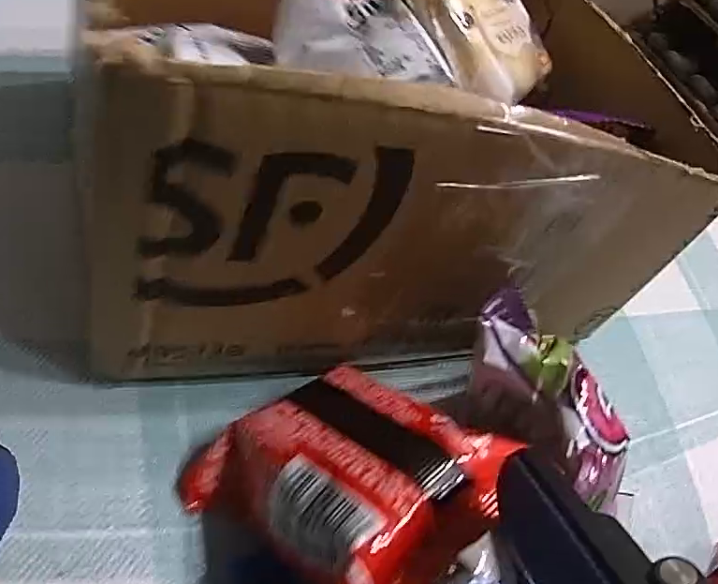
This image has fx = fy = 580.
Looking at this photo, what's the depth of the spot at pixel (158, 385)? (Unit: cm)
19.2
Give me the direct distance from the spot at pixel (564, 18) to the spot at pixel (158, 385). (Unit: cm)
26.4
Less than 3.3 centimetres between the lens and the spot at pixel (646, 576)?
No
